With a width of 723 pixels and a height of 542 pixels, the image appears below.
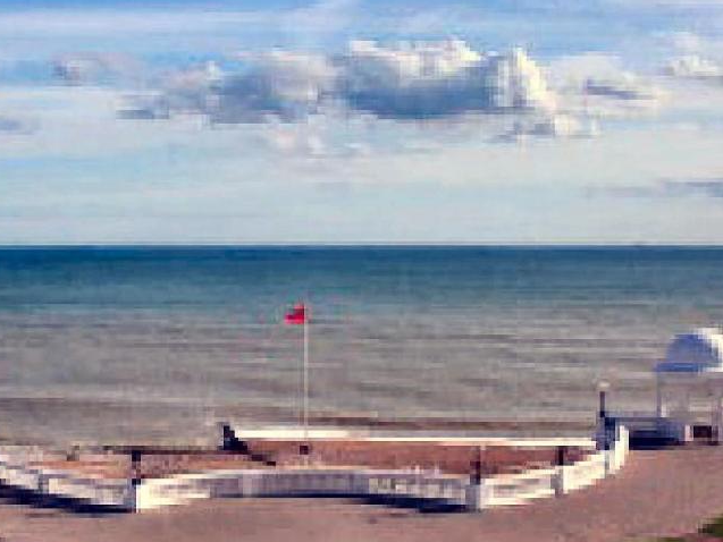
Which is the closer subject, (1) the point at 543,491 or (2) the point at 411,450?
(1) the point at 543,491

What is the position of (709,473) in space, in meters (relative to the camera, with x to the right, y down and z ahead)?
(9.99, 5.82, 34.64)

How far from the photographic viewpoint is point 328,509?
30041 mm

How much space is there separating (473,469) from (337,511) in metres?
5.82

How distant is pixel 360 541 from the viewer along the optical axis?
27.5 metres

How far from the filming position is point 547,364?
74613mm

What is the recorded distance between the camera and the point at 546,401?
5941 cm

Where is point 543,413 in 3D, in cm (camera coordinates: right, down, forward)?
(849, 669, 5595)

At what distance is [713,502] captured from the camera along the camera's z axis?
31.4m

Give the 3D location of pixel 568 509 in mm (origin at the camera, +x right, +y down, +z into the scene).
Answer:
(5225, 6069, 30361)

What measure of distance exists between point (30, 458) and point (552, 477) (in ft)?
50.4

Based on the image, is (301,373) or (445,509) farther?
(301,373)

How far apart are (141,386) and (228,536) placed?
3853 centimetres

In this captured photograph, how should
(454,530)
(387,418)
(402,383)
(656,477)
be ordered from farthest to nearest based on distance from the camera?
(402,383) > (387,418) > (656,477) > (454,530)

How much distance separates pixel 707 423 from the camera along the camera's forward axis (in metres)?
39.8

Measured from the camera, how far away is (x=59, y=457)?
3566cm

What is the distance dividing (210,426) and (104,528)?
22818mm

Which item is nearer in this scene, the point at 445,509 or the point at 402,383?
the point at 445,509

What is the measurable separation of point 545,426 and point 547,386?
1621 cm

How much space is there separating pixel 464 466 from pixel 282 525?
7937 millimetres

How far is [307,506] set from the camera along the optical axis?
99.5 feet

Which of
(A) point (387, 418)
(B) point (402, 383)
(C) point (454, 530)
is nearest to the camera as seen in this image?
(C) point (454, 530)

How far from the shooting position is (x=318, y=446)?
3766 centimetres
